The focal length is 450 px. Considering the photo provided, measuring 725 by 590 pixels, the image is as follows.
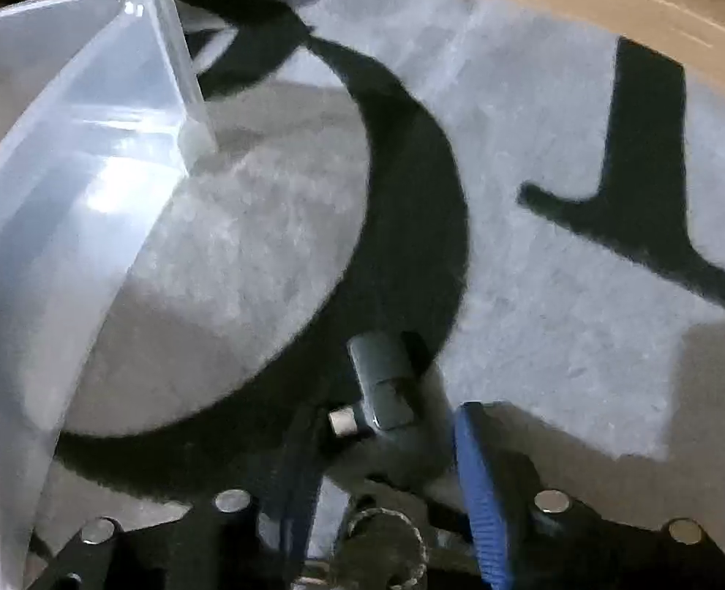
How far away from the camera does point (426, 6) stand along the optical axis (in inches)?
7.92

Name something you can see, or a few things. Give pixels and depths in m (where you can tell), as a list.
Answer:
- small dark USB stick (381, 386): 0.121 m
- bin (56, 129)

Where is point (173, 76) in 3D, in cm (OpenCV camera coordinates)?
(-6.3, -7.2, 12.7)

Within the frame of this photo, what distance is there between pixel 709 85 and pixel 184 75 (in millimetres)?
256

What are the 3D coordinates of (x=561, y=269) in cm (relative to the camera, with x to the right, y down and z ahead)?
(6.6, -0.9, 14.0)

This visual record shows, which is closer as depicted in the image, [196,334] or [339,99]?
[196,334]

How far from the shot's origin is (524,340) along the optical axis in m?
0.130

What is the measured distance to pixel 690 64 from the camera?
0.204 m

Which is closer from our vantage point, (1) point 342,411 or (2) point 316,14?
(1) point 342,411

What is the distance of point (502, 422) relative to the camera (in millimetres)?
120

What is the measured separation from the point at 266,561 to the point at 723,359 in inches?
6.24

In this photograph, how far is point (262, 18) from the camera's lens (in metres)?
0.200

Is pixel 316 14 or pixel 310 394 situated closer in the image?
pixel 310 394

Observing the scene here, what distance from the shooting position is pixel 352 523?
0.108 meters

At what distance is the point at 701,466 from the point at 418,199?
0.134m

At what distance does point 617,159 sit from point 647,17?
0.140 m

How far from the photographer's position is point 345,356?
0.130 metres

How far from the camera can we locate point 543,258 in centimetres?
14.2
